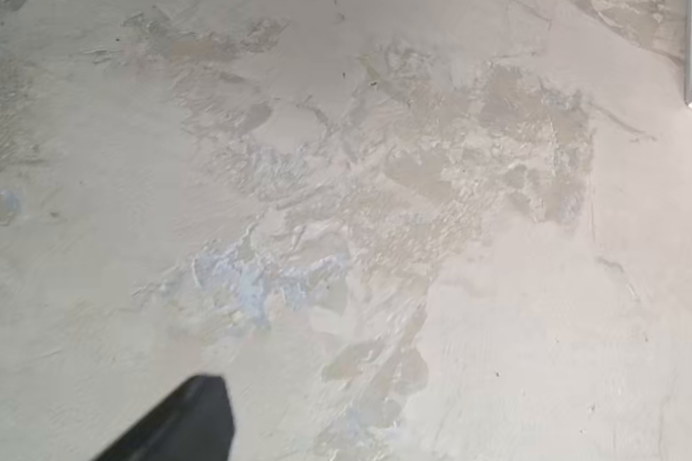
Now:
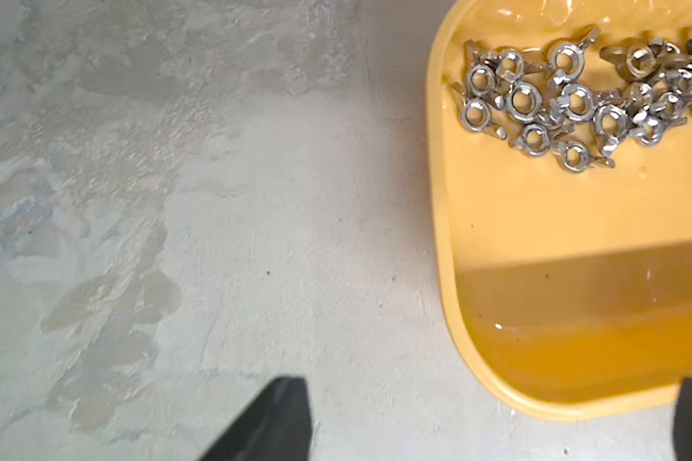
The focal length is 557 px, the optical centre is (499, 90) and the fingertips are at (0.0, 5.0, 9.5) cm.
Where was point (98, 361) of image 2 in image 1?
[358, 418]
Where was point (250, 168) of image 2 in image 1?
[496, 275]
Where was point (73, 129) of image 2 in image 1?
[373, 207]
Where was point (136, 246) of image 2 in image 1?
[402, 321]
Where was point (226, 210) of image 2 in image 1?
[473, 308]
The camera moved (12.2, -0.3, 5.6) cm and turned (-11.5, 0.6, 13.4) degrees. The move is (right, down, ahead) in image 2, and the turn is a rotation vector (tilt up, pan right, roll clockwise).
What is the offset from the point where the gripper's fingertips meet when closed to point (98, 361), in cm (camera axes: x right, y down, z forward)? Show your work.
In image 1: (358, 418)
Lens distortion: small
With the camera's turn undone = (358, 418) rotated by (11.5, -0.6, -13.4) degrees = (426, 304)
Shift in x = 426 - 98 = 328 px
Pixels from centre = 426 - 499 = -73 px
Depth = (focal length × move right - pixels from centre × move ahead) / shift = (557 × 12.2 - (-73) × 5.6) / 328 = (6795.4 - (-408.8)) / 328 = 7204.2 / 328 = 22.0 cm
Right of the camera ≈ -15.9 cm
Down from the camera ≈ 10.1 cm
Offset = (right, down, depth) - fingertips = (-15.9, 10.1, 22.0) - (0.0, 5.0, 9.5) = (-15.9, 5.1, 12.5) cm
Between the fingers? no
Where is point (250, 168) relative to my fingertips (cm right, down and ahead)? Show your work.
In image 1: (496, 275)
Lens distortion: small
With the camera's turn undone = (496, 275) rotated by (11.5, -0.6, -13.4) degrees = (519, 155)
Shift in x = 519 - 250 = 269 px
Pixels from centre = 519 - 499 = 20 px
Depth = (focal length × move right - pixels from centre × move ahead) / shift = (557 × 12.2 - 20 × 5.6) / 269 = (6795.4 - 112) / 269 = 6683.4 / 269 = 24.8 cm
Right of the camera ≈ -11.1 cm
Down from the camera ≈ 3.3 cm
Offset = (right, down, depth) - fingertips = (-11.1, 3.3, 24.8) - (0.0, 5.0, 9.5) = (-11.1, -1.7, 15.3) cm
Between the fingers? no
